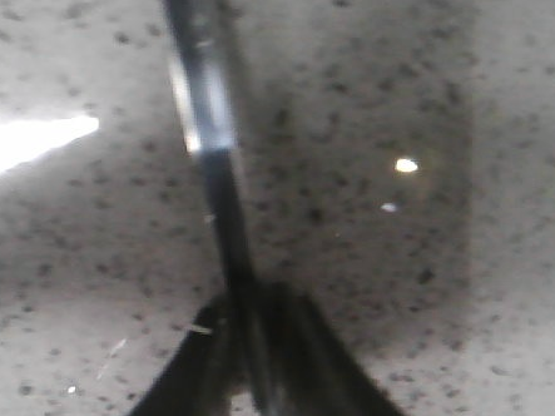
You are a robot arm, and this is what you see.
Input: From the camera, how far is the point at [147, 276]? No need to be exact.
Output: 118mm.
Input: How far is the point at [122, 244] located from the point at [414, 282]? No need to be exact.
Output: 59mm.
Input: What's the z-distance of the point at [474, 60] from the camera? No need to be exact.
Output: 113mm.
Input: What's the difference between how far the point at [414, 282] is and how far the point at [176, 119] is from the camera? No need to be exact.
Output: 20mm.
Input: I want to know how far the point at [361, 247] is from the camera. No need to be exact.
Output: 123mm.
Input: What's the length of the vector from the point at [474, 60] to the point at [176, 119]? No need to be exact.
Output: 55mm.
